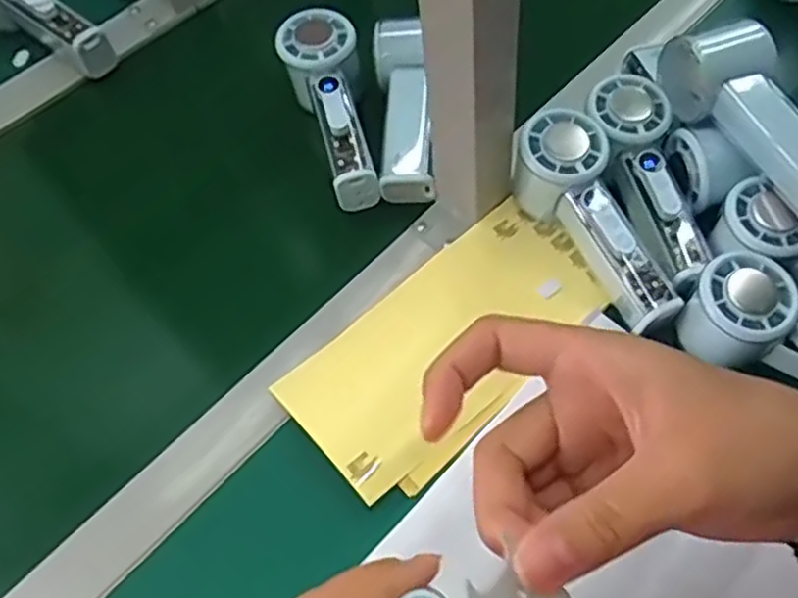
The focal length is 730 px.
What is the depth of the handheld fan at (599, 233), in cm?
47.6
